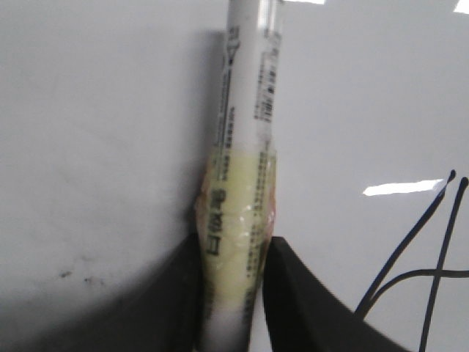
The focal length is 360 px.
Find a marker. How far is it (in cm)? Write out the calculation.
Location: (235, 207)
Endpoints: (206, 174), (274, 177)
Size in the image = sqrt((274 - 206)**2 + (177 - 174)**2) = 68 px
True size ~ 1.8 cm
Distance = focal length * true size / size in the image = 360 * 1.8 / 68 = 9.5 cm
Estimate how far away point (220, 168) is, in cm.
9.1
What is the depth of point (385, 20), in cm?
12.3
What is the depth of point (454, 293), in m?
0.142
